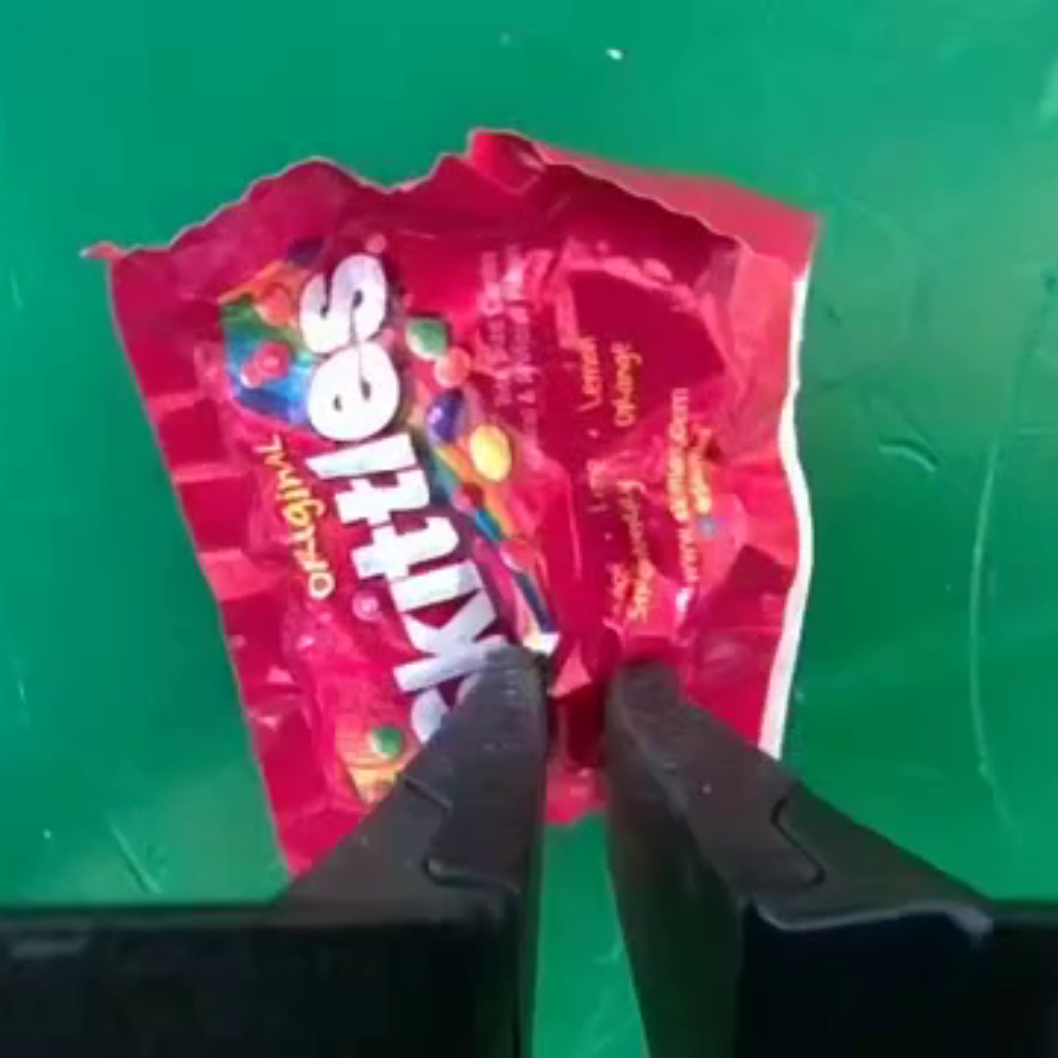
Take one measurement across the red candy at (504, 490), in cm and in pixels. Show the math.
Actual span ≈ 6.5 cm
Opposite edges: (443, 158), (565, 817)
Span in the image = √((565 − 443)² + (817 − 158)²) = 670 px
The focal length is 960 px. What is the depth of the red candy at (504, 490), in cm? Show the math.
Depth = focal length × actual span ÷ span in the image = 960 × 6.5 ÷ 670 = 9.3 cm
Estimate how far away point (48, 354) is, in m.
0.097
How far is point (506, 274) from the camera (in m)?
0.089
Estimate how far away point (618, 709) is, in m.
0.089
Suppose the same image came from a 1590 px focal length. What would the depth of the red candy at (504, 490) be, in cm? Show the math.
Depth = focal length × actual span ÷ span in the image = 1590 × 6.5 ÷ 670 = 15.4 cm
